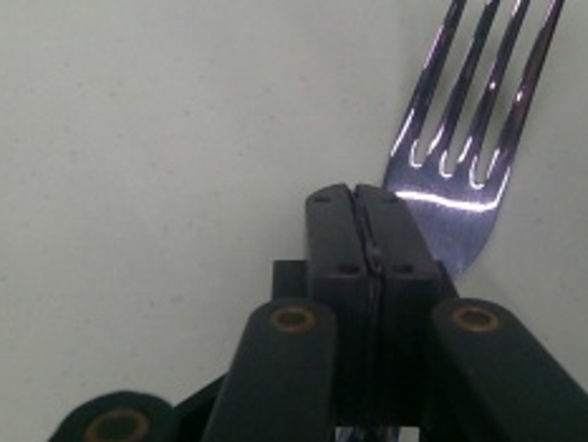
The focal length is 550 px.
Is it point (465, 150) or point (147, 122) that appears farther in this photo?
point (147, 122)

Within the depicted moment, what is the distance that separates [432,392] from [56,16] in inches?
4.65

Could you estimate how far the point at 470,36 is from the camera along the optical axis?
0.120m

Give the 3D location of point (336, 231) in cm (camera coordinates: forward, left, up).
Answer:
(8.5, -0.7, -0.1)

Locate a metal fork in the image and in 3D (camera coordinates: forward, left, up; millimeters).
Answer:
(452, 208), at (96, -28, 2)

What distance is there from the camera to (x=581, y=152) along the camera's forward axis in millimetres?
115

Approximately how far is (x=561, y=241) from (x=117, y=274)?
9.5cm

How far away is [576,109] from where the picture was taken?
11.6cm

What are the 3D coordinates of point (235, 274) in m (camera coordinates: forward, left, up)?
(0.118, 0.012, -0.011)

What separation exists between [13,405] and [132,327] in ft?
0.100

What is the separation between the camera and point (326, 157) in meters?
0.119

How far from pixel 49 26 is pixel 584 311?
0.135m

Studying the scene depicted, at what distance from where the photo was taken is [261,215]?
0.119 meters

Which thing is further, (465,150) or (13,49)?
(13,49)

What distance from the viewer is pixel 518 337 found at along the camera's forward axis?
0.067 metres

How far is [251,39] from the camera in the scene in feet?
0.407

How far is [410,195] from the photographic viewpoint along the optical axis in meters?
0.097
